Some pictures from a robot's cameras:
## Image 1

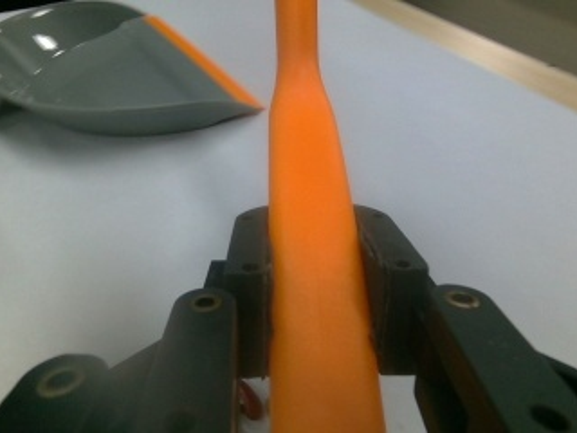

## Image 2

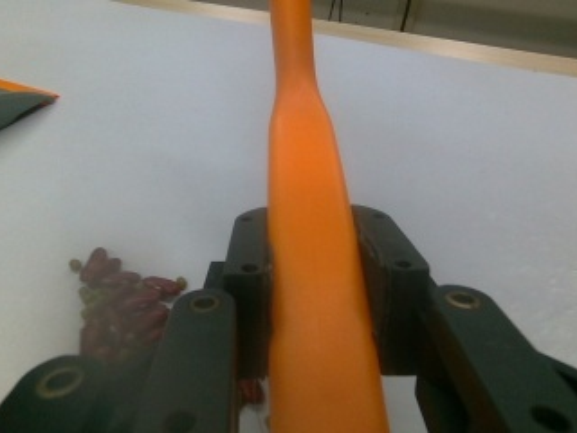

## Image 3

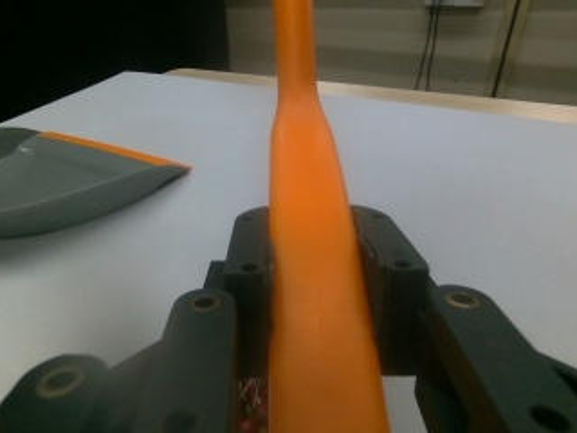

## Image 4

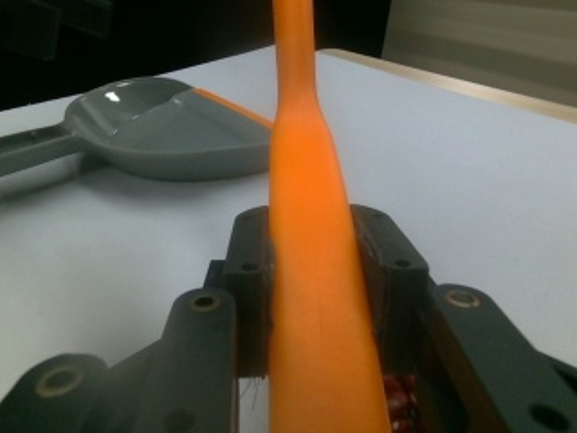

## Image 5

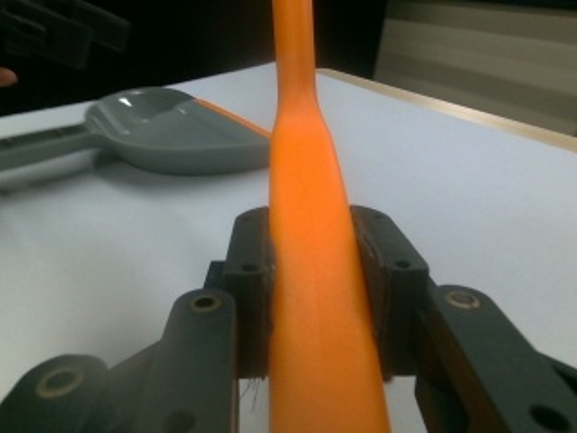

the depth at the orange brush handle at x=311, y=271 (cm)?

approx. 8.6 centimeters

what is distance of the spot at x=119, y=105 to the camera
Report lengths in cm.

approx. 36.1 centimeters

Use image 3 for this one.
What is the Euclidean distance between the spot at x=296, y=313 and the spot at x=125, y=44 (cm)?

approx. 102.4 centimeters

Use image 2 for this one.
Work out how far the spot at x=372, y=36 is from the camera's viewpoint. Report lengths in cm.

approx. 41.7 centimeters

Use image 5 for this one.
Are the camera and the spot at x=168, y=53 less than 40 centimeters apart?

nope

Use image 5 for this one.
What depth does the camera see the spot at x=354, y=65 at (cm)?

approx. 125.0 centimeters

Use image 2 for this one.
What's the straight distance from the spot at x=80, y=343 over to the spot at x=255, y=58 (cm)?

approx. 25.8 centimeters

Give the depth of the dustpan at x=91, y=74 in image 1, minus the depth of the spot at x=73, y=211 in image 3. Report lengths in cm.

5.3 centimeters

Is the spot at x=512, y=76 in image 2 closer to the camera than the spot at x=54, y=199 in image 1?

nope

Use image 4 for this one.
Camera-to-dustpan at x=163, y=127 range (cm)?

approx. 32.7 centimeters

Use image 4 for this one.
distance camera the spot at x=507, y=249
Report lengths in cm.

approx. 20.7 centimeters

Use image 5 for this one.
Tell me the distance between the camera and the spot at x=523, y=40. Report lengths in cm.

approx. 124.2 centimeters

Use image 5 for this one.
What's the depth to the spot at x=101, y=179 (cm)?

approx. 29.8 centimeters

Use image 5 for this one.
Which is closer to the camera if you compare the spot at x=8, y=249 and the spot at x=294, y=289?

the spot at x=294, y=289

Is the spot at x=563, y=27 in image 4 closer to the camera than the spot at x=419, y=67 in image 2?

nope

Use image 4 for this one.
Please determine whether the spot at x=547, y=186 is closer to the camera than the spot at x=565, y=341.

nope

